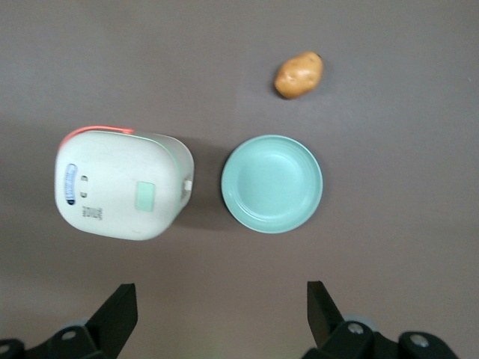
the small pale green button @ 145,190 approach depth from fingertips (metres) = 0.271
wrist-cam gripper alignment to the small pale green button @ 145,190 (metres; count left and up as positive) = [+0.135, +0.003]
L/R of the pale green plate @ 272,181 w.r.t. gripper = right
